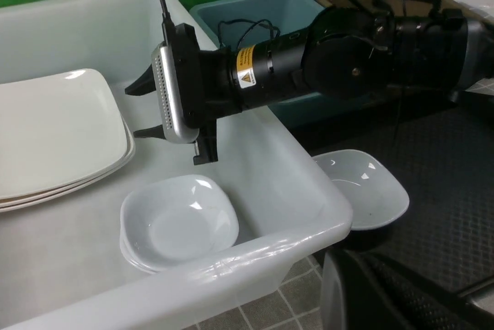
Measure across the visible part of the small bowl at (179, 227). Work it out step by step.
Actual size ≈ 13.3 cm
Edges: (121, 239), (230, 202)
Apparent size = √((230 − 121)² + (239 − 202)²) = 115 px
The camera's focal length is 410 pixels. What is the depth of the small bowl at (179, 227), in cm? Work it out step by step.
Depth = focal length × actual size ÷ apparent size = 410 × 13.3 ÷ 115 = 47.4 cm
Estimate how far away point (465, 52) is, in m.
0.301
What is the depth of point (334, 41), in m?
0.318
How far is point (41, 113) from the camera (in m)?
0.631
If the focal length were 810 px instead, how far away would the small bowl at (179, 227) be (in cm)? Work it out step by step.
Depth = focal length × actual size ÷ apparent size = 810 × 13.3 ÷ 115 = 93.7 cm
